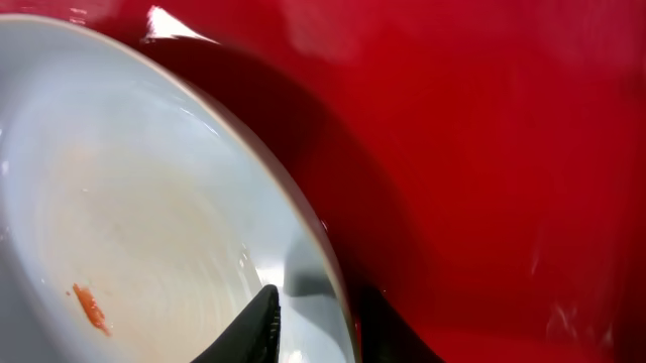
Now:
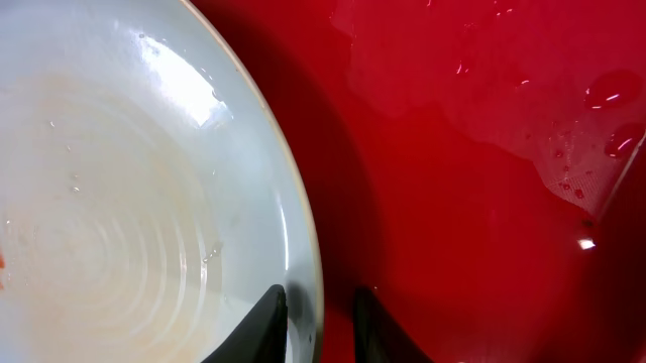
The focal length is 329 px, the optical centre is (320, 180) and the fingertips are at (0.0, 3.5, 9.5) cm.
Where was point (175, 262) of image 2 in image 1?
[215, 274]
